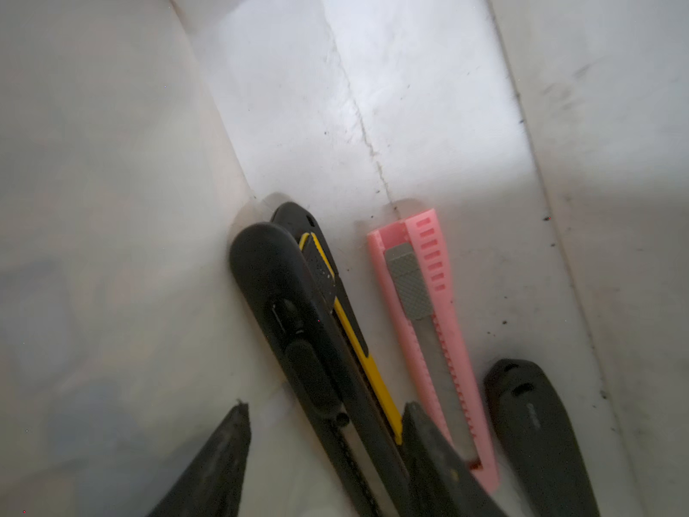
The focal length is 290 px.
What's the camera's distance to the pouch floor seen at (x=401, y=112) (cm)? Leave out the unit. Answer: 12.5
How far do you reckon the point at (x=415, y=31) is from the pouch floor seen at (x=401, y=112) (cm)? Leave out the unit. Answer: 2.9
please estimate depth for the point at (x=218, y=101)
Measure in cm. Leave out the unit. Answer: 12.4
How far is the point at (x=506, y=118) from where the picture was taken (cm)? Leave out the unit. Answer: 12.2
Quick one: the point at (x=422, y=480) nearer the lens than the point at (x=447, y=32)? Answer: yes
